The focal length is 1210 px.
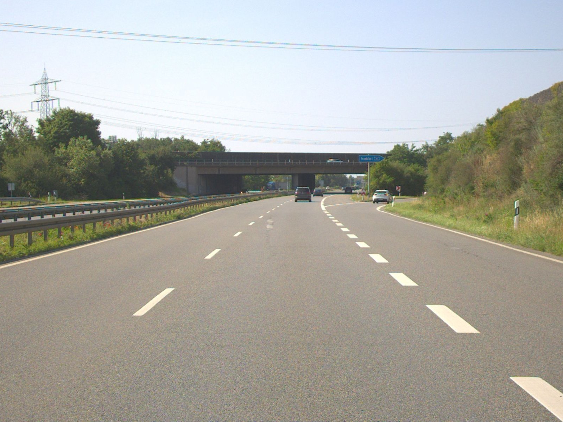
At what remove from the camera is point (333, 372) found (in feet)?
32.4

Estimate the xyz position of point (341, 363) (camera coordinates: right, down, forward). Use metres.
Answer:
(0.52, 1.30, 10.39)

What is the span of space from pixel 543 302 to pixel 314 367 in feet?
22.4

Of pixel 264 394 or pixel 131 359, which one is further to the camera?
pixel 131 359

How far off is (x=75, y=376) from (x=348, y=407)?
2.45m

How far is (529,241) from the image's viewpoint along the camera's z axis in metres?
33.0

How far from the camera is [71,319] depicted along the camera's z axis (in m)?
13.7

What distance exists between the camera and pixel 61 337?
470 inches

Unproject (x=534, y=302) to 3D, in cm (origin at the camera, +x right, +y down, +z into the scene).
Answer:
(340, 122, 1615)

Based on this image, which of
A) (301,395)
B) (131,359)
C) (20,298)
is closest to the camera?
(301,395)

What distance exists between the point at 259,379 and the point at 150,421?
177 centimetres

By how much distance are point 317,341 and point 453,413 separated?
13.0ft

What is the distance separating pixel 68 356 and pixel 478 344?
3972 mm

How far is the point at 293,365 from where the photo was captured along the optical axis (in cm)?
1045

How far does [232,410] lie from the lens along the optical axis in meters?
8.15

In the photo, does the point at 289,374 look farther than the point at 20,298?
No

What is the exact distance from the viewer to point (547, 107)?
63.0m

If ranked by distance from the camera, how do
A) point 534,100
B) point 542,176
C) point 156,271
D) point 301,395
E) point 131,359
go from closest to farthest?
1. point 301,395
2. point 131,359
3. point 156,271
4. point 542,176
5. point 534,100

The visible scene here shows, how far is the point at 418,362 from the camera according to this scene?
1043 cm

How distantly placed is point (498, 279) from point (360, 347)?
29.1ft

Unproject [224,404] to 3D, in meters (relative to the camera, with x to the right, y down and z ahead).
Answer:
(-0.40, 1.34, 8.41)

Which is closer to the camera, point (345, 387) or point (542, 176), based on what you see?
point (345, 387)

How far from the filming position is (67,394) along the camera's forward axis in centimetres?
874
